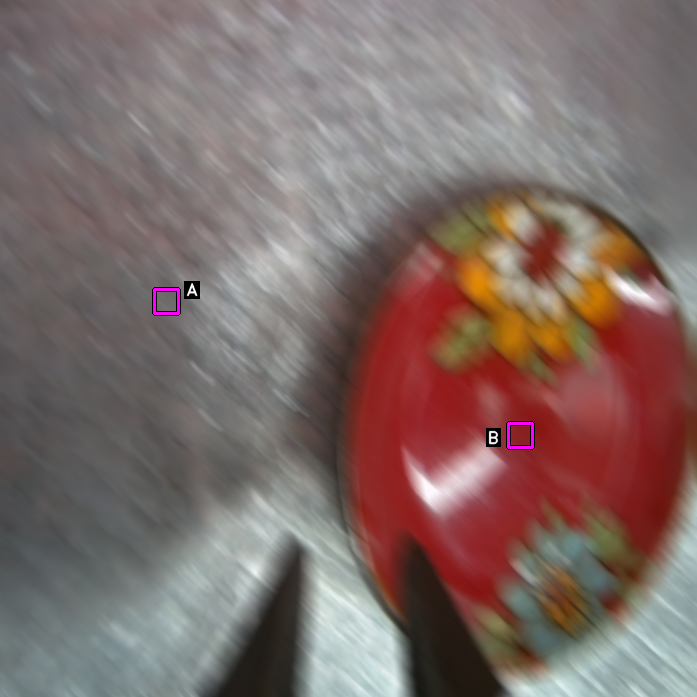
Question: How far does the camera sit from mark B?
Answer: About 15.0 centimeters.

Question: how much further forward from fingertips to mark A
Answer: About 4.7 centimeters.

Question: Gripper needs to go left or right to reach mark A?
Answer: Left.

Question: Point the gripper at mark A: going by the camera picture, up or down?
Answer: Up.

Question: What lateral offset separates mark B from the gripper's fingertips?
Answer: 6.5 centimeters right.

